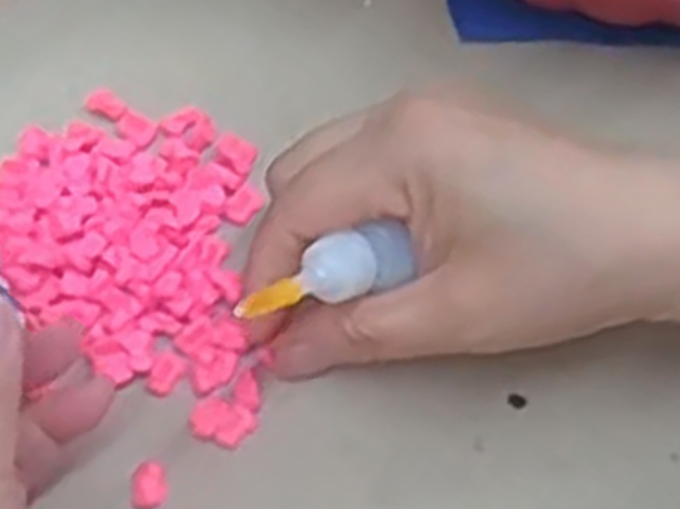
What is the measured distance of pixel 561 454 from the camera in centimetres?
36.1

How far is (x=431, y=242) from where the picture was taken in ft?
1.108

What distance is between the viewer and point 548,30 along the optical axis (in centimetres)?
43.1

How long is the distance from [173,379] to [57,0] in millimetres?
142

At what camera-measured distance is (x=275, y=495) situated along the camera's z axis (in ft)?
1.141

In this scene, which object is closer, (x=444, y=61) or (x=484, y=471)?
(x=484, y=471)

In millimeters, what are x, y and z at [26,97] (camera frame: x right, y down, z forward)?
(-97, -49, 411)

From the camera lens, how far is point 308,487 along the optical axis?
349 mm

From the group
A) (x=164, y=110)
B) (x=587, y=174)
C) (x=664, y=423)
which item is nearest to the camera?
(x=587, y=174)

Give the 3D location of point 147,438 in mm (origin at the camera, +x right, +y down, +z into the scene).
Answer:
(-51, 48, 354)

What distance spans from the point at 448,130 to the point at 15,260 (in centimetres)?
12.6

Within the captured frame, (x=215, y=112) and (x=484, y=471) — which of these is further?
(x=215, y=112)

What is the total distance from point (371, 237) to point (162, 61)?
11.8 cm

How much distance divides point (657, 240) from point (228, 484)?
125 mm

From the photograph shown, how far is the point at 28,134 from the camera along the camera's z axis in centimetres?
39.8

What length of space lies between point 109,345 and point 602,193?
138 mm

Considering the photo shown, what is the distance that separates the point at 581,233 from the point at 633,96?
0.123 meters

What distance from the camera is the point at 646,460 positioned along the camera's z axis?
36.3cm

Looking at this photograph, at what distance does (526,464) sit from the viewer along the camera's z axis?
14.11 inches

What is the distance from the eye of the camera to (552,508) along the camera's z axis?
352 mm

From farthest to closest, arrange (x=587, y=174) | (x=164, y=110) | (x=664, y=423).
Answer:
(x=164, y=110)
(x=664, y=423)
(x=587, y=174)

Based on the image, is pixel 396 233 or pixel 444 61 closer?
pixel 396 233

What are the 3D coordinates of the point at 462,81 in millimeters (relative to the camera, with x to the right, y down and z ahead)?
(39, -56, 428)
